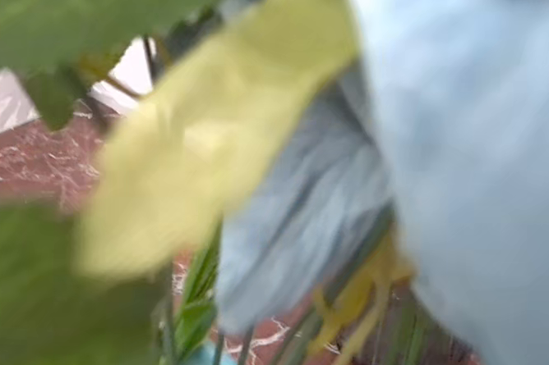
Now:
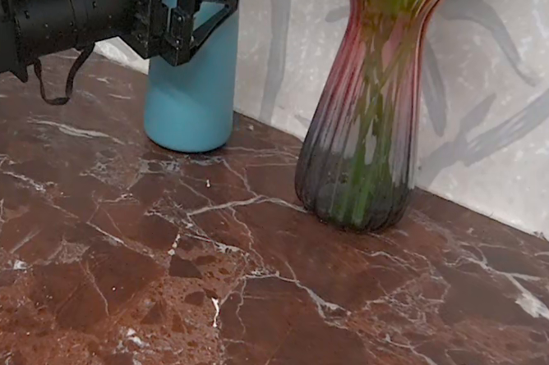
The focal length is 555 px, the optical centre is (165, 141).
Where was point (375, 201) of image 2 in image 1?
[428, 361]
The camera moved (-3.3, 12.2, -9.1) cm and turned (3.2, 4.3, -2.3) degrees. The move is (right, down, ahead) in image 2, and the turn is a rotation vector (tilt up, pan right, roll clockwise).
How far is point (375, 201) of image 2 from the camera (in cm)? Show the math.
Match in image 1: (428, 361)
Lens distortion: small, but non-square pixels can throw off triangulation
Estimated depth: about 47.5 cm
